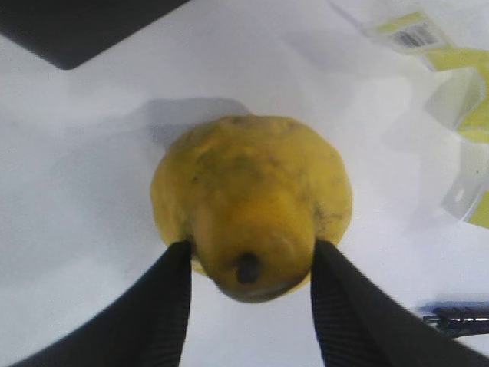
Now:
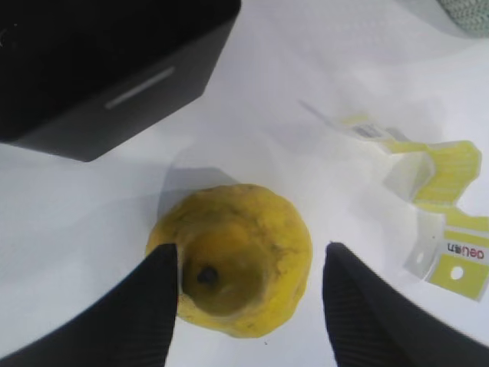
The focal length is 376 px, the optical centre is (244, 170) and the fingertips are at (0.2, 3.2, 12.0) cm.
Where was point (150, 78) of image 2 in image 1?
out of view
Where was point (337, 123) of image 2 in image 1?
[374, 31]
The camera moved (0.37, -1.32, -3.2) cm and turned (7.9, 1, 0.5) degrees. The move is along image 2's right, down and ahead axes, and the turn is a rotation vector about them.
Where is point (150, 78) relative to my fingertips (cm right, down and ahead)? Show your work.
Match in image 1: out of view, so can't triangulate
Depth ≈ 11.2 cm
Right of the camera = (x − centre x) × depth / focal length = (150 − 244) × 11.2 / 376 = -2.8 cm
Down from the camera = (y − centre y) × depth / focal length = (78 − 170) × 11.2 / 376 = -2.7 cm
Offset = (right, down, depth) − fingertips = (-2.8, -2.7, 11.2) − (0.2, 3.2, 12.0) = (-3.0, -5.9, -0.8) cm
Between the fingers? no
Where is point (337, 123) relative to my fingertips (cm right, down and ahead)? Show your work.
Match in image 1: (374, 31)
Lens distortion: small
With the camera's turn undone = (374, 31) rotated by (-7.9, -1, -0.5) degrees = (361, 87)
Disparity in y = 87 − 123 = -36 px
Pixels from centre = 87 − 170 = -83 px
Depth = (focal length × move down − pixels from centre × move ahead) / disparity = (376 × (-1.32) − (-83) × (-3.2)) / (-36) = (-496.32 − 265.6) / (-36) = -761.92 / (-36) = 21.2 cm
Right of the camera = (x − centre x) × depth / focal length = (337 − 244) × 21.2 / 376 = 5.2 cm
Down from the camera = (y − centre y) × depth / focal length = (123 − 170) × 21.2 / 376 = -2.6 cm
Offset = (right, down, depth) − fingertips = (5.2, -2.6, 21.2) − (0.2, 3.2, 12.0) = (5.0, -5.8, 9.2) cm
Between the fingers? no
